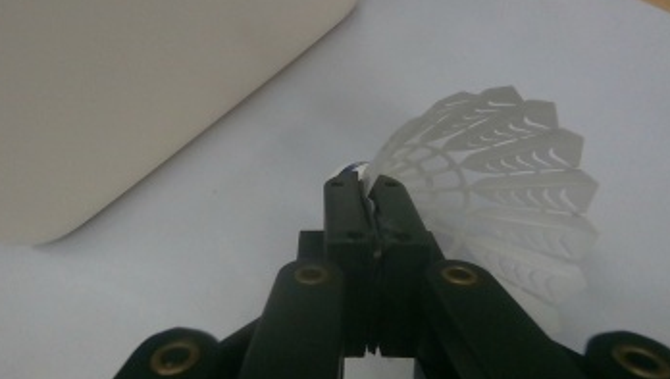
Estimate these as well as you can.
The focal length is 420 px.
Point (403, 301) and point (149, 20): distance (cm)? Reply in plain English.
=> Measured point to point, point (403, 301) and point (149, 20) are 13.2 centimeters apart.
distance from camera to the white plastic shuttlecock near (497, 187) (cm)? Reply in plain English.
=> From where the picture was taken, the white plastic shuttlecock near (497, 187) is about 15.9 centimeters away.
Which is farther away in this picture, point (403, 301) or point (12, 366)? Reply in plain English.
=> Comparing point (12, 366) and point (403, 301), the more distant object is point (12, 366).
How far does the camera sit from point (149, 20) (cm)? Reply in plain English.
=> The distance between the lens and point (149, 20) is 14.6 centimeters.
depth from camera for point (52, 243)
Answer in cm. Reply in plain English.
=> Measured from the camera, point (52, 243) is 20.0 centimeters away.
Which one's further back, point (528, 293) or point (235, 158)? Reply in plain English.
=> Out of point (528, 293) and point (235, 158), the one further from the camera is point (235, 158).
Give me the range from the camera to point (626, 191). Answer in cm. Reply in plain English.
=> From the viewpoint of this photo, point (626, 191) is 20.3 centimeters away.
